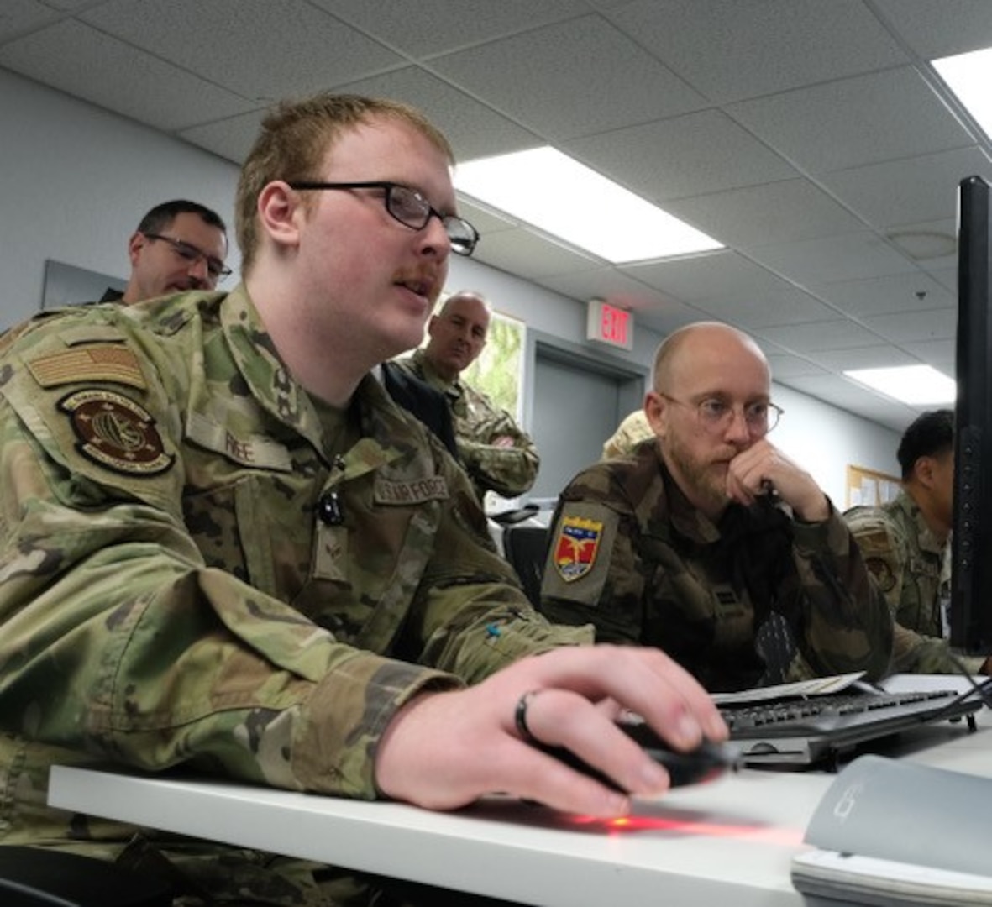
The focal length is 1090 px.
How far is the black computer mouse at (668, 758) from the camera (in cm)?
54.0
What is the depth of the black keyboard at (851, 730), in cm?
80.8
